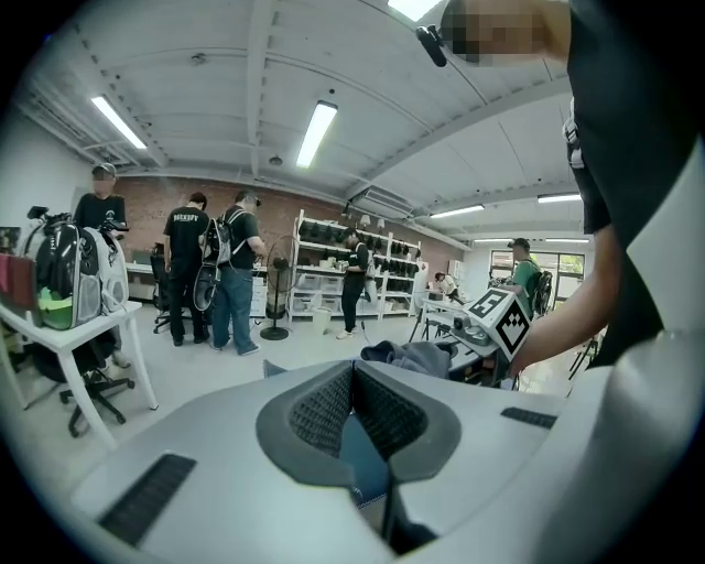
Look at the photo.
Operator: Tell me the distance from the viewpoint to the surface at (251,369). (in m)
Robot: around 1.453 meters
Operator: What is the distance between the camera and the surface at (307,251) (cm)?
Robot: around 347.4 centimeters
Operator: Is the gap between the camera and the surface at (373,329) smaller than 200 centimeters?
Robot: nope
